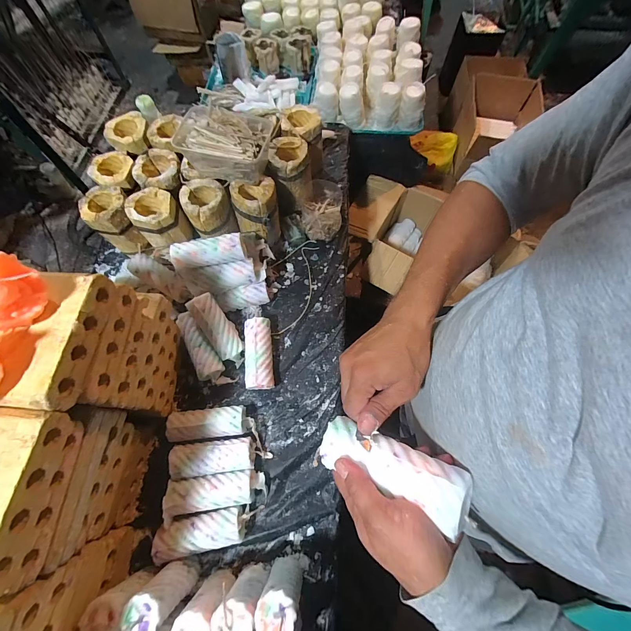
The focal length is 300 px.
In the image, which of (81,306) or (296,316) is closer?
(81,306)

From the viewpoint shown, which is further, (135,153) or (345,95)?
(345,95)

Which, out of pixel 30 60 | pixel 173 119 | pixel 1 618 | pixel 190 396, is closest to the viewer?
pixel 1 618

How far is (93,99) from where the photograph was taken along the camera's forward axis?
1854 millimetres

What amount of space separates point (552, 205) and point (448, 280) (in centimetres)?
11.3

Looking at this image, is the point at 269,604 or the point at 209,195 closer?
the point at 269,604

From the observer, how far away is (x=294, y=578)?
43.1 cm

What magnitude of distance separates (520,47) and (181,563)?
9.786ft

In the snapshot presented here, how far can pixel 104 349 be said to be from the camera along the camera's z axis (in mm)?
387

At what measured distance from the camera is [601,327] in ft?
0.596

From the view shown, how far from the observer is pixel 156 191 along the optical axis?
607 millimetres

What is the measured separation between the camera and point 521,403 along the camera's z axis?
0.741 feet

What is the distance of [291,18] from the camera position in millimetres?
1003

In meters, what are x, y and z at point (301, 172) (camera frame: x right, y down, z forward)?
(-0.030, -0.303, 0.637)

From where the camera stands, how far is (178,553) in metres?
0.480

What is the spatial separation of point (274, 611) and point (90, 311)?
0.437 meters

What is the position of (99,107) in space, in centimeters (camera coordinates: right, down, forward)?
(-135.3, -130.2, 188.3)

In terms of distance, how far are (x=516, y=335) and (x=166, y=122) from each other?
0.788 m

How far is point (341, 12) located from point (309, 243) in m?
0.944

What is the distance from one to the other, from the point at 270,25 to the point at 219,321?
1.111 metres

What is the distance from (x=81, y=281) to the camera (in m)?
0.360

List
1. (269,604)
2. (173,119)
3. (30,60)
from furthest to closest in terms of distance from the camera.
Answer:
1. (30,60)
2. (173,119)
3. (269,604)

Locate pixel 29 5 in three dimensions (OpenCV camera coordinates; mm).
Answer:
(-1471, -1594, 1545)
